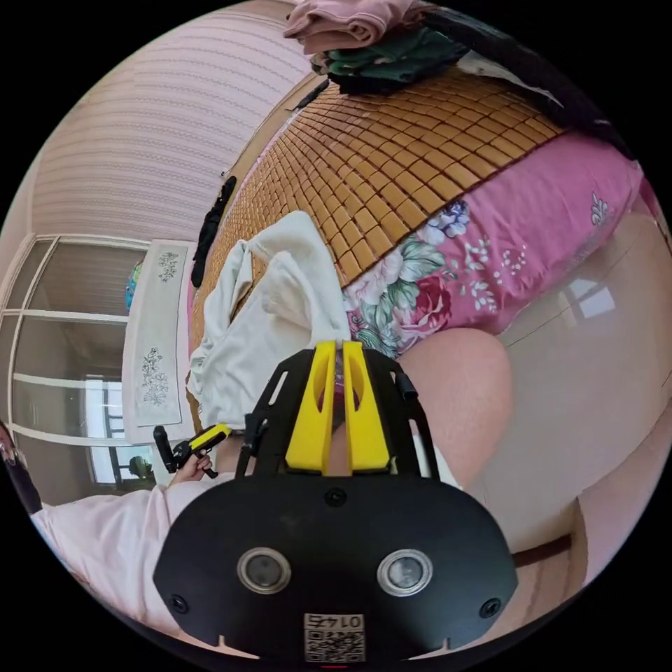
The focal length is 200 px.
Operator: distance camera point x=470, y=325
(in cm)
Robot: Its depth is about 15.8 centimetres.
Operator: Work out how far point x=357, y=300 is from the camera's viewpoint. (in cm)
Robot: Maybe 20.1 centimetres.
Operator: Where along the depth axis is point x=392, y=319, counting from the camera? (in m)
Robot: It's about 0.181 metres away.
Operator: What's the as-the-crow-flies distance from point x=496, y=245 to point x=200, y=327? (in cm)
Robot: My estimate is 104.6 centimetres.
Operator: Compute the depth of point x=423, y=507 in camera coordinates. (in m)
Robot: It's roughly 0.039 metres from the lens.
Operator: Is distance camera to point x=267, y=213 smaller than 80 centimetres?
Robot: Yes.
